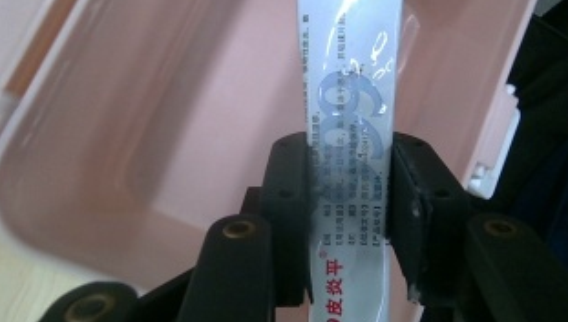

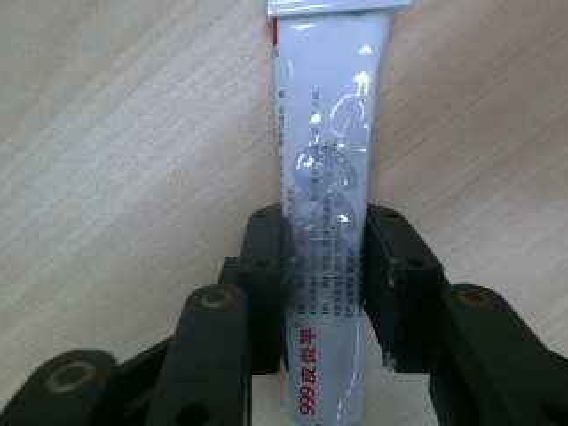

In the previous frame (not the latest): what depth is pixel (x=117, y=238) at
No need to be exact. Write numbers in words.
Nineteen centimetres.
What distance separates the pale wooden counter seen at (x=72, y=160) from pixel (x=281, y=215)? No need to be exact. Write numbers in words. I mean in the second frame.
Six centimetres.
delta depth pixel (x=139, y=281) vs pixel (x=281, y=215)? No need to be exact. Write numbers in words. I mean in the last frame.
Two centimetres.
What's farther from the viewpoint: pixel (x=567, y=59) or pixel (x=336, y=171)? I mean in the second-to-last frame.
Pixel (x=567, y=59).
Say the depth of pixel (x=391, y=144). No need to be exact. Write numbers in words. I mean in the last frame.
Eleven centimetres.
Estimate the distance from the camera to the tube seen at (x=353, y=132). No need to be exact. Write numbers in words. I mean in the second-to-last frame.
Nine centimetres.
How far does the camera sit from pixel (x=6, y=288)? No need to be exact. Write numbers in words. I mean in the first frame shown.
Twenty-five centimetres.
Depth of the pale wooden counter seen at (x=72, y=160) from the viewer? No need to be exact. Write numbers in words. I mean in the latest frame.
Ten centimetres.
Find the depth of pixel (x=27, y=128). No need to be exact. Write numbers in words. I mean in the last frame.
Ten centimetres.
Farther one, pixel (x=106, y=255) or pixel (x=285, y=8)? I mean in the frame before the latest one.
Pixel (x=285, y=8).
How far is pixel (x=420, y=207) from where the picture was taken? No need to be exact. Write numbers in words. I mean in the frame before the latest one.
Eight centimetres.
